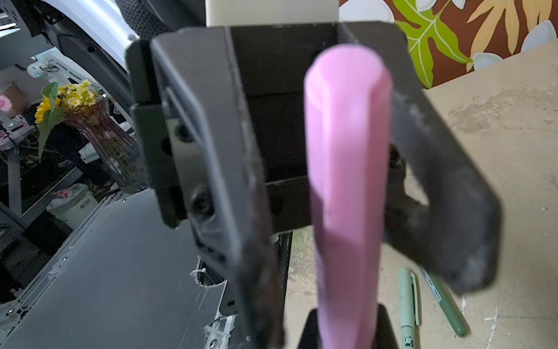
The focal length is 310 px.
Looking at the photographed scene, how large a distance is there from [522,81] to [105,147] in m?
0.890

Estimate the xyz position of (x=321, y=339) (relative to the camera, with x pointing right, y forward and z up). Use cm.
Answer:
(1.0, 7.3, -3.5)

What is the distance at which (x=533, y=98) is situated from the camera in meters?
0.399

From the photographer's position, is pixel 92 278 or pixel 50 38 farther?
pixel 92 278

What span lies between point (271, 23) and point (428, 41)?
1.870ft

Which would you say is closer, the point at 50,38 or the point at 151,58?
the point at 151,58

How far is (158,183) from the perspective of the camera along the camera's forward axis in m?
0.118

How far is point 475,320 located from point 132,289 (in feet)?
1.618

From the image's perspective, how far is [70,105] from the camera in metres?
0.749

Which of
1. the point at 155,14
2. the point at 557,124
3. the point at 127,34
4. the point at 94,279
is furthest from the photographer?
the point at 94,279

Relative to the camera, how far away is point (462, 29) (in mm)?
536

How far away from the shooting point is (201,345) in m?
0.394

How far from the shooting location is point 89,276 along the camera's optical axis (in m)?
0.655

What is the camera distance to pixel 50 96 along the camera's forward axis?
29.27 inches

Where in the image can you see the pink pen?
(345, 171)

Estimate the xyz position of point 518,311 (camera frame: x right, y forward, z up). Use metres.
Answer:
(0.200, 0.236, -0.108)

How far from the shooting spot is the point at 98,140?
32.18 inches

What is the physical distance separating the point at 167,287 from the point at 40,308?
0.959 ft
